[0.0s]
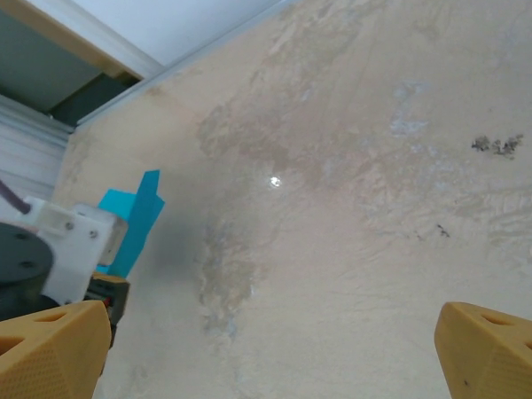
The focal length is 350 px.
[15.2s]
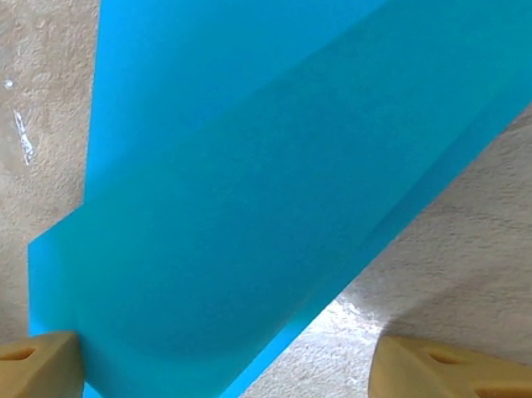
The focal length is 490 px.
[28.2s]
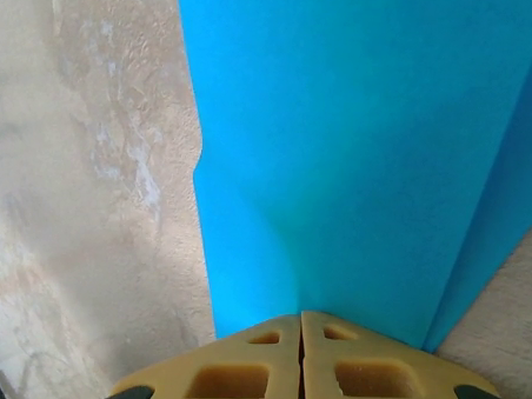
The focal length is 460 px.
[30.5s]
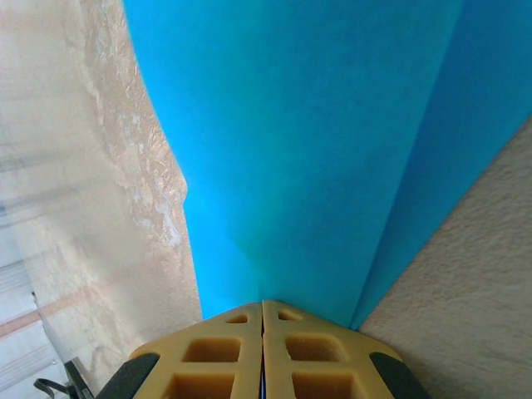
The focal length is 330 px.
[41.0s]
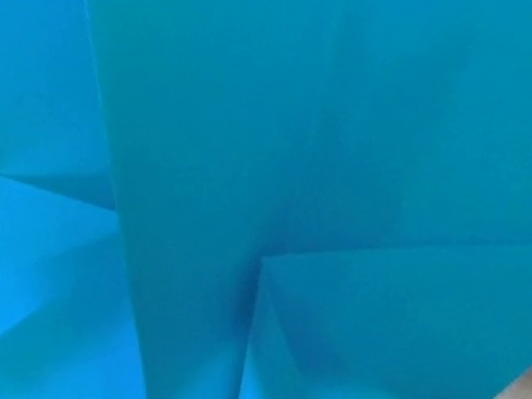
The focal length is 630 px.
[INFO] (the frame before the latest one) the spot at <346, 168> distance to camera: 6.3 cm
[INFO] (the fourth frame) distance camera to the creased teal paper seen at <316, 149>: 6.7 cm
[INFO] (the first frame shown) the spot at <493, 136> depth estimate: 25.6 cm
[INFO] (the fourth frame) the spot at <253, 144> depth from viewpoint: 7.8 cm
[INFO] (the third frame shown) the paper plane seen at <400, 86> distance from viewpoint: 6.3 cm
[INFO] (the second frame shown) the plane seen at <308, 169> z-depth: 8.3 cm
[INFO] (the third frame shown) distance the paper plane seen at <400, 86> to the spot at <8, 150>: 21.3 cm
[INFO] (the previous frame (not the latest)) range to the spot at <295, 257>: 8.0 cm
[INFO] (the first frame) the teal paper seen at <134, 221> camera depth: 39.4 cm
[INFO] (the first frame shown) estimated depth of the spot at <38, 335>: 7.4 cm
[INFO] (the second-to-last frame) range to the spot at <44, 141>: 21.9 cm
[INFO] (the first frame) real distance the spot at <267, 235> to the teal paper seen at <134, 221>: 15.4 cm
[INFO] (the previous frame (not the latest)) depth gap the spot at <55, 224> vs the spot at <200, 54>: 18.9 cm
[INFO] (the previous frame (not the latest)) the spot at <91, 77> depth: 13.3 cm
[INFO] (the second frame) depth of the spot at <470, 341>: 8.7 cm
